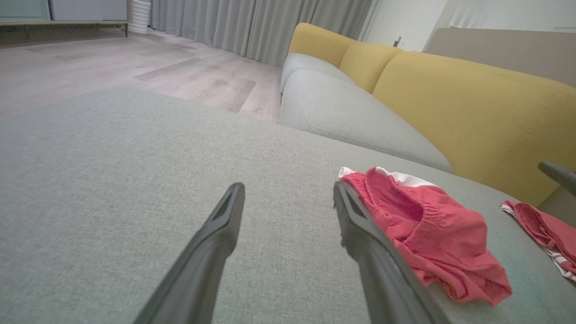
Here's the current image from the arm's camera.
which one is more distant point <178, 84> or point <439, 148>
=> point <178, 84>
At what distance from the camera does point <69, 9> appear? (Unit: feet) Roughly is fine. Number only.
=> 5
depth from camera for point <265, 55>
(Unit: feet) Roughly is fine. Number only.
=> 11
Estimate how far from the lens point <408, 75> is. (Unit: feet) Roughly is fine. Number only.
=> 4
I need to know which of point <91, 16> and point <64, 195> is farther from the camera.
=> point <91, 16>
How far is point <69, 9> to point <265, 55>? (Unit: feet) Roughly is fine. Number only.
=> 8
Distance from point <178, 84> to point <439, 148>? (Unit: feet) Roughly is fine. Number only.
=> 5
